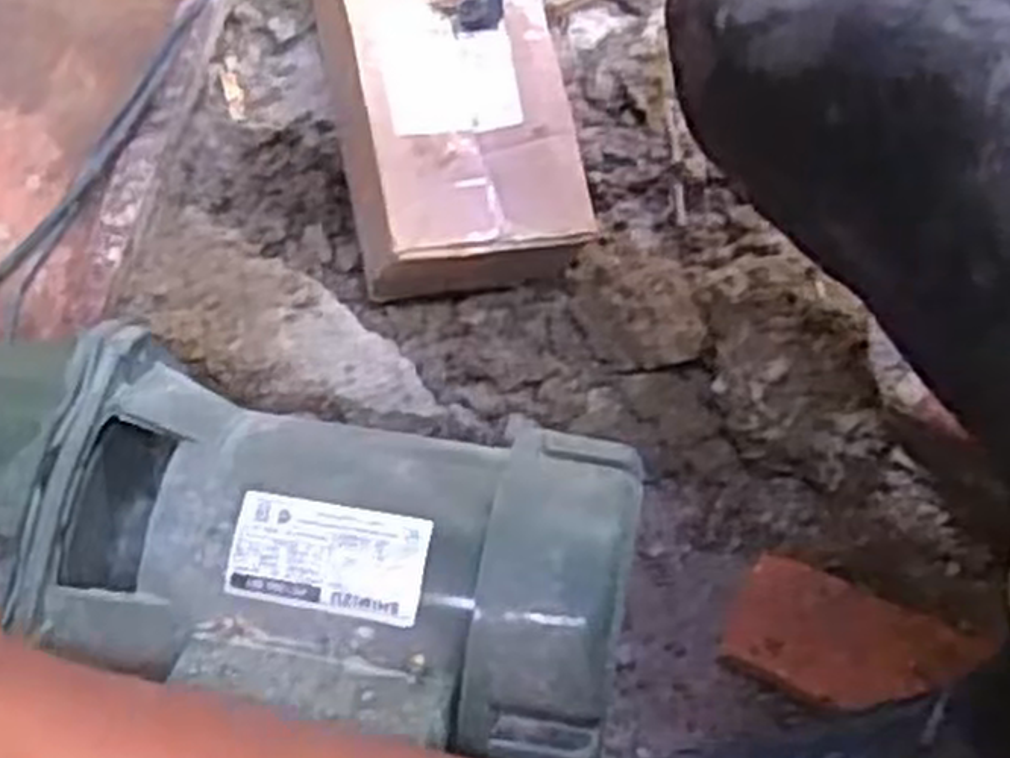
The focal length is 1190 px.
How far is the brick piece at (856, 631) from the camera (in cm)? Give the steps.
Edges: (744, 576), (970, 669)
Actual size: about 16.3 cm
Apparent size = sqrt((970 - 744)^2 + (669 - 576)^2) = 244 px
Distance = focal length * actual size / apparent size = 1190 * 16.3 / 244 = 79.5 cm
